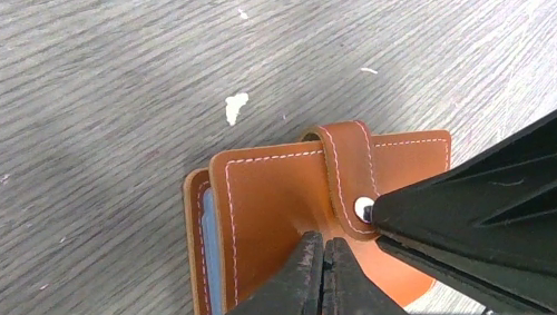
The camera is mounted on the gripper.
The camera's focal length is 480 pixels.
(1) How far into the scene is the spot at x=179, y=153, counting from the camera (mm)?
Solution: 137 mm
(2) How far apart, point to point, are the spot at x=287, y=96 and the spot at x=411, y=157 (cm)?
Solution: 5.3 cm
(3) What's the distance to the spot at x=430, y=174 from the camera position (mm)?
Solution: 183 mm
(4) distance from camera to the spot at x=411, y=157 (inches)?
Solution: 7.0 in
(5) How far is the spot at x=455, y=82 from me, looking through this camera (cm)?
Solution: 23.1 cm
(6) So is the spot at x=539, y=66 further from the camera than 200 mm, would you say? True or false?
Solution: True
